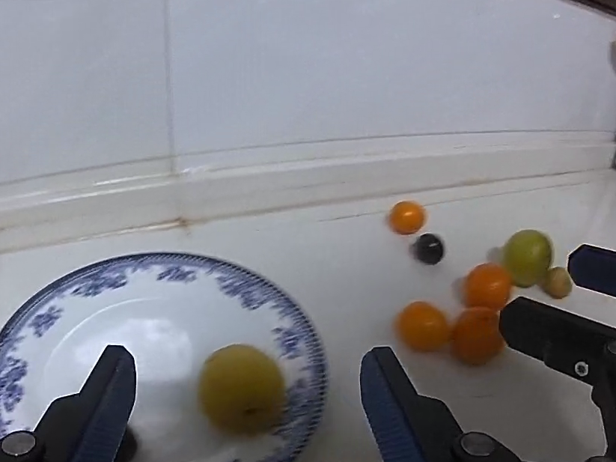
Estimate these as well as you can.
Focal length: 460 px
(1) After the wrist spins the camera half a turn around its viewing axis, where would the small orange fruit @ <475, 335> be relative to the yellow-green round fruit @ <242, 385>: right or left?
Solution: left
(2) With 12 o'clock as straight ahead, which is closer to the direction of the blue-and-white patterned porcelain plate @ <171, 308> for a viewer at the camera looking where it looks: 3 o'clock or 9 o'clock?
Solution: 9 o'clock
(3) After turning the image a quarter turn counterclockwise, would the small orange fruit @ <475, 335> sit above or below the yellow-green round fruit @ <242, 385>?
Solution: above
